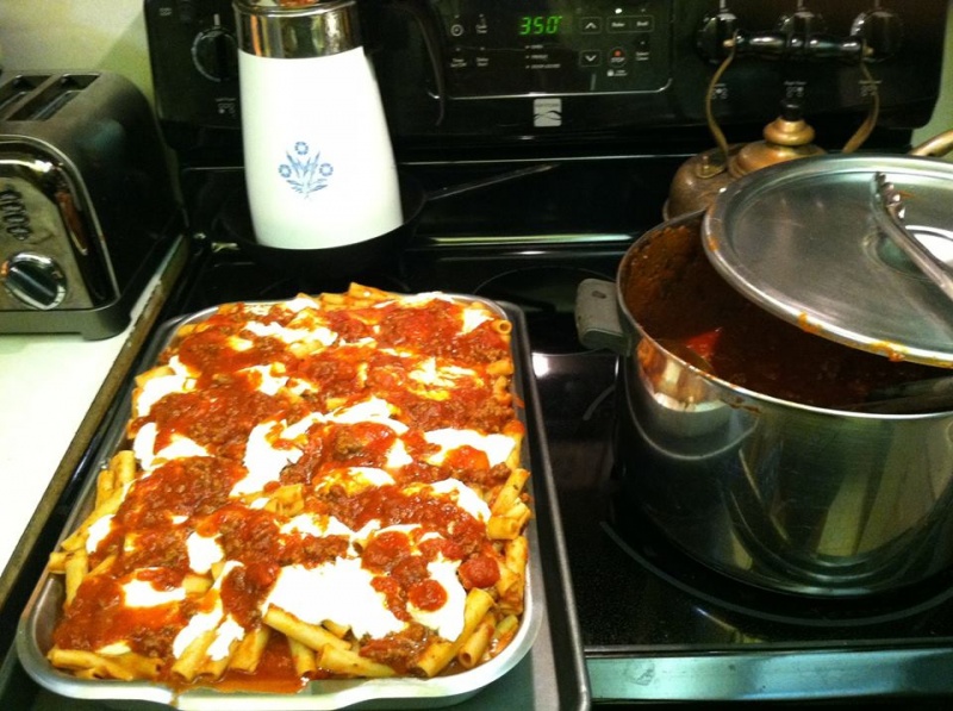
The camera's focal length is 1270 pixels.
The picture puts the baked pasta dish at a depth of 77.9cm.
Side to side, the width of the baked pasta dish is about 24.9cm.
The picture puts the stove dial at [216, 54] at a depth of 96.4cm.
In reality, the baking pan at [498, 680] is 31.7cm wide.
In reality, the stove dial at [216, 54] is 4.1cm wide.
